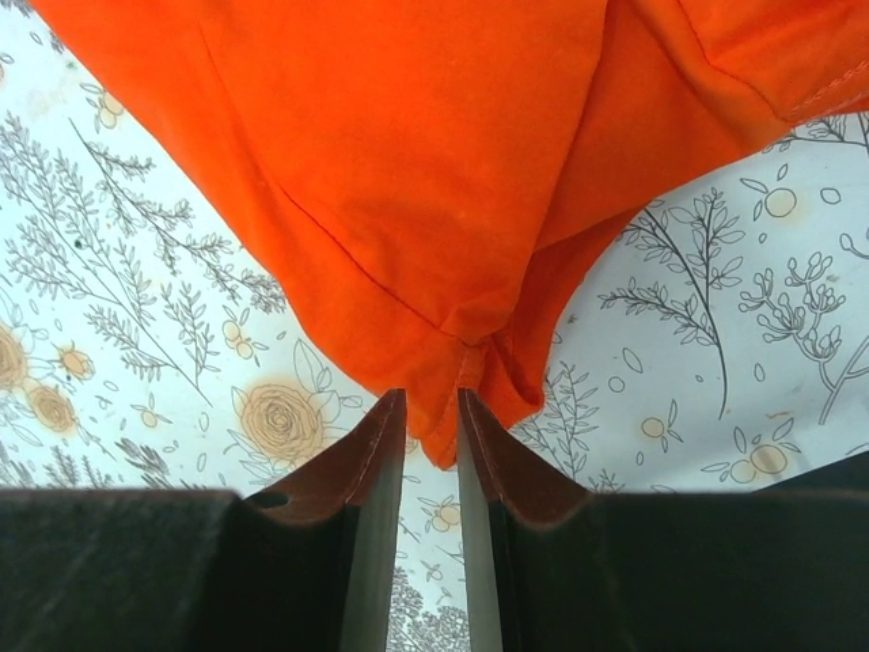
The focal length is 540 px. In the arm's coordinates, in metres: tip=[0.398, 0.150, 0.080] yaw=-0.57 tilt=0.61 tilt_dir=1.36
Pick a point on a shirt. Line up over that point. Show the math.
Shirt: at (408, 204)
Going straight down, the gripper lands at: (456, 358)
Error right in the picture ~ -0.018 m
Error up in the picture ~ 0.050 m
Picture right, in the arm's axes = (cos(yaw), sin(yaw)) = (cos(-0.57), sin(-0.57)) = (0.842, -0.540)
Picture up, in the arm's axes = (-sin(yaw), cos(yaw)) = (0.540, 0.842)
Move = error right * picture right + error up * picture up = -0.018 * (0.842, -0.540) + 0.050 * (0.540, 0.842) = (0.012, 0.052) m
Target = tip + move = (0.398, 0.150) + (0.012, 0.052) = (0.410, 0.202) m
Distance to move = sqrt(0.012**2 + 0.052**2) = 0.053 m
Already lined up (within 0.02 m)? 0.053 >= 0.02, so no
